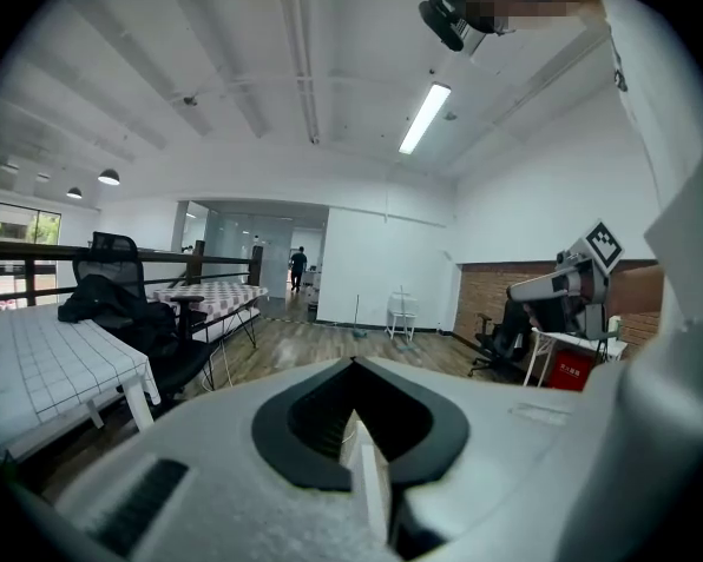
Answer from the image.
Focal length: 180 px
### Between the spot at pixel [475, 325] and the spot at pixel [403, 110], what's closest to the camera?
The spot at pixel [403, 110]

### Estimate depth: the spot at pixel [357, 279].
Approx. 3.19 meters

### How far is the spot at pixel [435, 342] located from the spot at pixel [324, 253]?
Approx. 2.51 meters

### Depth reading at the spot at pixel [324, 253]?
Approx. 3.11 meters

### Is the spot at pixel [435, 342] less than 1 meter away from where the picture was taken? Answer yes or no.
No

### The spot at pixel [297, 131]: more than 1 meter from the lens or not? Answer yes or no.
Yes

